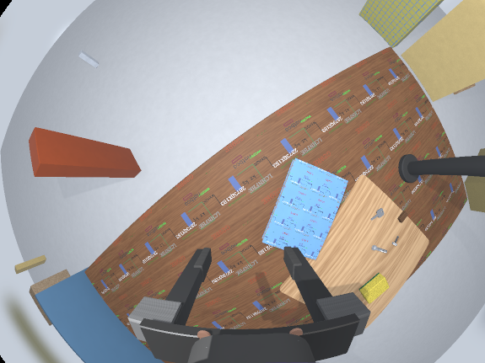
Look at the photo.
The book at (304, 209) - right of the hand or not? Yep
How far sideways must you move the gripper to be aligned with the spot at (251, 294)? 1.2cm to the right, roughly.
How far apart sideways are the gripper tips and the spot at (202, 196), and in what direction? Around 11.7cm to the left.
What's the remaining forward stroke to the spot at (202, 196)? Looks like 33.4cm.
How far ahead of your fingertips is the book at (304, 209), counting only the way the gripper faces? 27.9cm or so.
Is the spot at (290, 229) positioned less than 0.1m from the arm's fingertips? Nope
